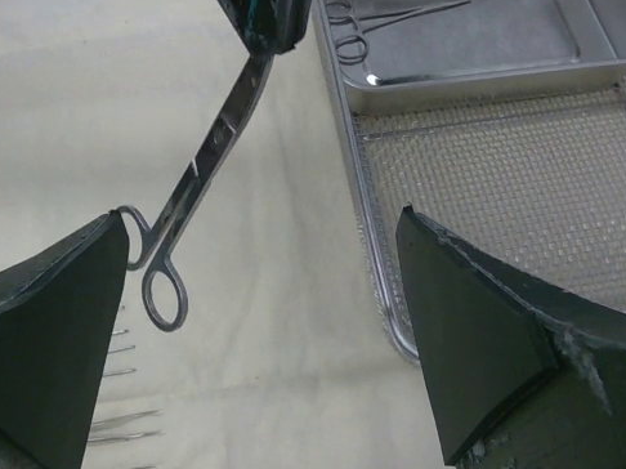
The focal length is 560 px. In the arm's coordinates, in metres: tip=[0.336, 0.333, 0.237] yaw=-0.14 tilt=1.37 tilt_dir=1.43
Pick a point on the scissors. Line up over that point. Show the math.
Scissors: at (347, 17)
Going straight down, the gripper lands at: (266, 355)
Offset right in the image ≈ 0.068 m
Offset up in the image ≈ 0.266 m
Image right, in the arm's axes = (cos(yaw), sin(yaw)) = (cos(-0.14), sin(-0.14)) = (0.990, -0.140)
Image up, in the arm's axes = (-sin(yaw), cos(yaw)) = (0.140, 0.990)
Move = offset right × image right + offset up × image up = 0.068 × (0.990, -0.140) + 0.266 × (0.140, 0.990) = (0.105, 0.254) m
Goal = tip + move = (0.336, 0.333) + (0.105, 0.254) = (0.441, 0.587) m
Length of the move = √(0.105² + 0.254²) = 0.275 m
Lined up to begin with (within 0.02 m)? 0.275 ≥ 0.02, so no
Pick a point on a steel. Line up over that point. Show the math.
Steel: at (593, 184)
Going straight down, the gripper lands at: (266, 355)
Offset right in the image ≈ 0.232 m
Offset up in the image ≈ 0.114 m
Image right, in the arm's axes = (cos(yaw), sin(yaw)) = (cos(-0.14), sin(-0.14)) = (0.990, -0.140)
Image up, in the arm's axes = (-sin(yaw), cos(yaw)) = (0.140, 0.990)
Move = offset right × image right + offset up × image up = 0.232 × (0.990, -0.140) + 0.114 × (0.140, 0.990) = (0.246, 0.080) m
Goal = tip + move = (0.336, 0.333) + (0.246, 0.080) = (0.582, 0.413) m
Length of the move = √(0.246² + 0.080²) = 0.259 m
Lined up to begin with (within 0.02 m)? 0.259 ≥ 0.02, so no
